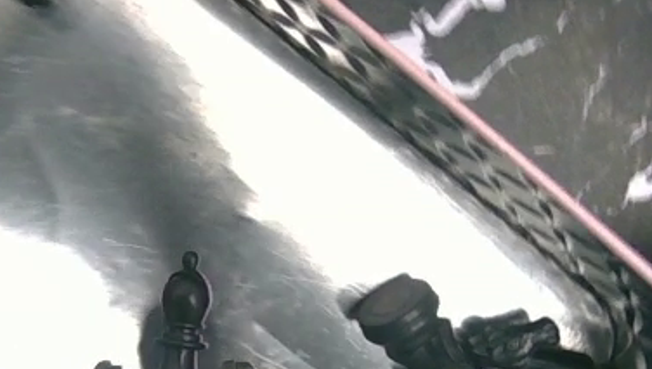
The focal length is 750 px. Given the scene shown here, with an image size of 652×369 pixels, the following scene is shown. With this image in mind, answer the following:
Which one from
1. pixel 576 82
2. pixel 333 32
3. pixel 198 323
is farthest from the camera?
pixel 576 82

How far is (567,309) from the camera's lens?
17.7 centimetres

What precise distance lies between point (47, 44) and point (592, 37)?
0.395 feet

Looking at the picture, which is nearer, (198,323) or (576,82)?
(198,323)

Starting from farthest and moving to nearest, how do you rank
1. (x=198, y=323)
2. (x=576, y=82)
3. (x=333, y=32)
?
(x=576, y=82) > (x=198, y=323) > (x=333, y=32)

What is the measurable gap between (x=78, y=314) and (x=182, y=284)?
1.04 inches

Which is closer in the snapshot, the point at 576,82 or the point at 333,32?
the point at 333,32

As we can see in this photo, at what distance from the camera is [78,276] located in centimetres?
16.5

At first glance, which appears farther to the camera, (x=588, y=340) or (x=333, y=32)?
(x=588, y=340)

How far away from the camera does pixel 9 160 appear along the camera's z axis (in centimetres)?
16.3

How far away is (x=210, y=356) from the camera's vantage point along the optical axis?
6.65 inches

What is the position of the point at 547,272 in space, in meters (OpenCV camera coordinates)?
(0.048, 0.020, 0.177)

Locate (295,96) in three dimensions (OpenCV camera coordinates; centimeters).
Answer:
(-0.7, -1.9, 17.1)

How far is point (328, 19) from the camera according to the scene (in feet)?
0.43

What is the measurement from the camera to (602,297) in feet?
0.57

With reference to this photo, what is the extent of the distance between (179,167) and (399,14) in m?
0.06

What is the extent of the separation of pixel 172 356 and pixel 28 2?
0.09 meters

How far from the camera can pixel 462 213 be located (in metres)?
0.18

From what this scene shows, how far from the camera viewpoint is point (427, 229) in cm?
17.5

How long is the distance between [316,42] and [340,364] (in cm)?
7.2

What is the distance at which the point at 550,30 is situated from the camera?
0.597 feet

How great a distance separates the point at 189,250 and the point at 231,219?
0.01m

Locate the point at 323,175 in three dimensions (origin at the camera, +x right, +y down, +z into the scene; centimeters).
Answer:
(-0.1, -0.2, 17.2)
